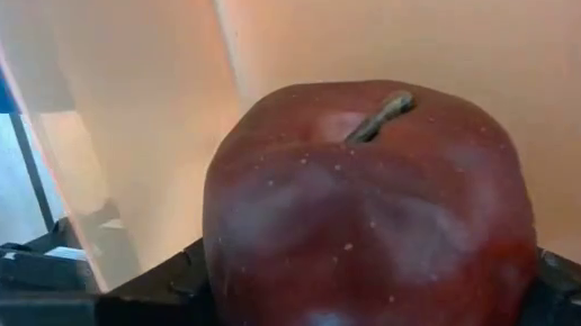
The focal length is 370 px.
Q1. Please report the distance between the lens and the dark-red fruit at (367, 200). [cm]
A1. 6 cm

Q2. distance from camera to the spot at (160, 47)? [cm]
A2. 12 cm

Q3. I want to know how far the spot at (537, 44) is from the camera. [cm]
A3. 10 cm

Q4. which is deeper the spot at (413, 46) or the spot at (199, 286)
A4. The spot at (413, 46)

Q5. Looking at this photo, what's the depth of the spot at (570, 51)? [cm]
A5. 9 cm

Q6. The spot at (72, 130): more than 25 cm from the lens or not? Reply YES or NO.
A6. NO

